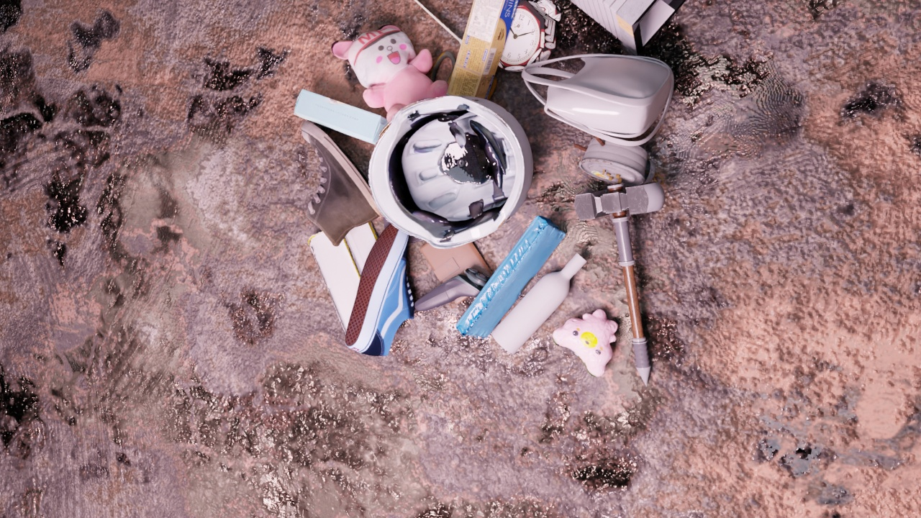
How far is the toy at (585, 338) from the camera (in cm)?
106.4
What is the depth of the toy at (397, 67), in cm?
114.8
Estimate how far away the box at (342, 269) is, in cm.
120.6
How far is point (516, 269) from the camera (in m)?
1.062
